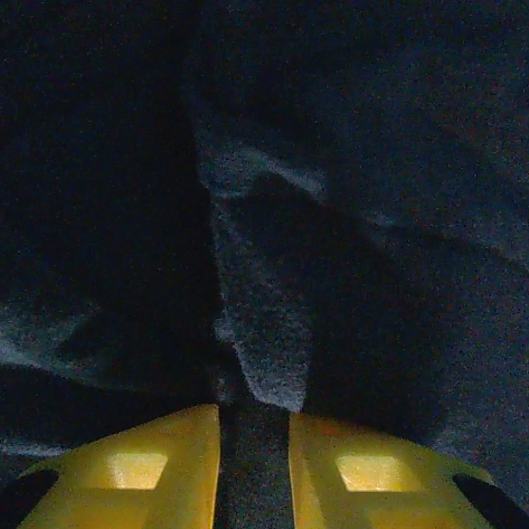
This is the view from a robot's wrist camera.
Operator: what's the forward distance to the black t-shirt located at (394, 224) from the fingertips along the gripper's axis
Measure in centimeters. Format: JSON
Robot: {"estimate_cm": 1.5}
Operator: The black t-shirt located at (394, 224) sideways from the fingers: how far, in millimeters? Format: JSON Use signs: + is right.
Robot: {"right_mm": 28}
